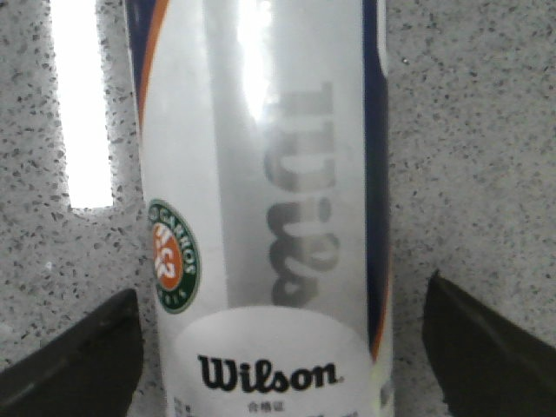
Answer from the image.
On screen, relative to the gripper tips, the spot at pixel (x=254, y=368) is lower.
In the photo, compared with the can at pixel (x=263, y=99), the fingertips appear lower.
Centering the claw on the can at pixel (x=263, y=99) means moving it 0 centimeters left and 6 centimeters up.
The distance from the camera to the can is 8 centimeters.
